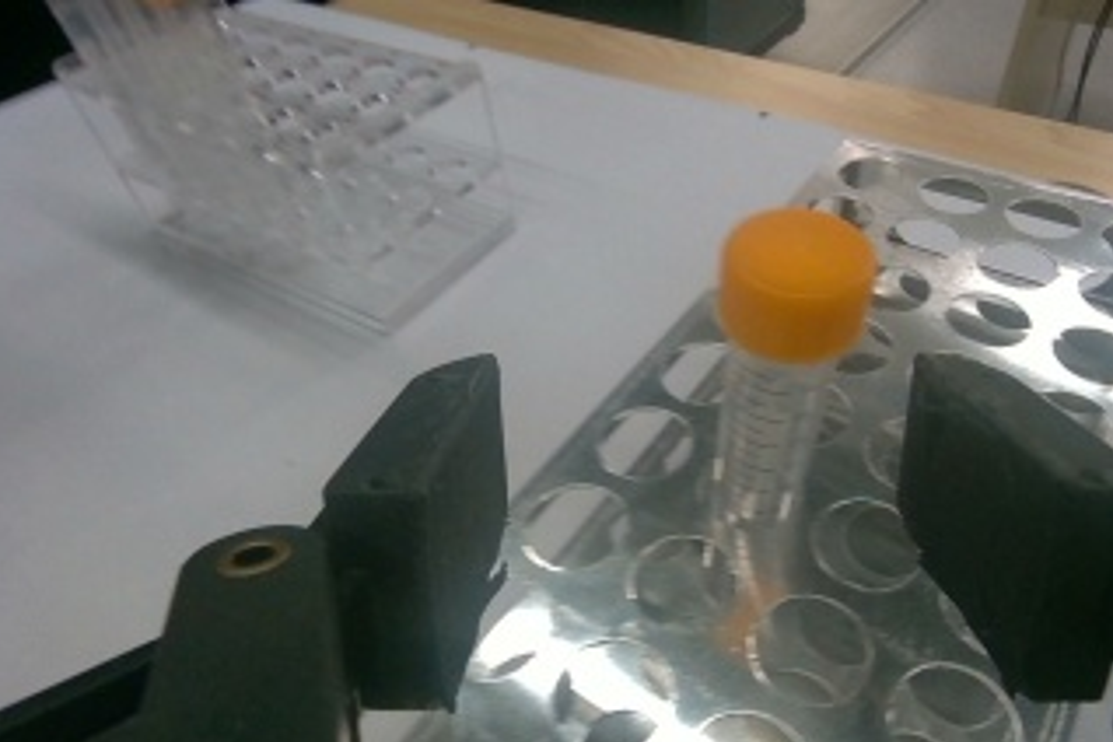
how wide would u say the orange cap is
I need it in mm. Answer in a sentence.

From the image, the width of the orange cap is estimated at 19 millimeters.

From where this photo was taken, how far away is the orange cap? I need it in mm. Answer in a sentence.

The orange cap sits 101 millimeters from the camera.

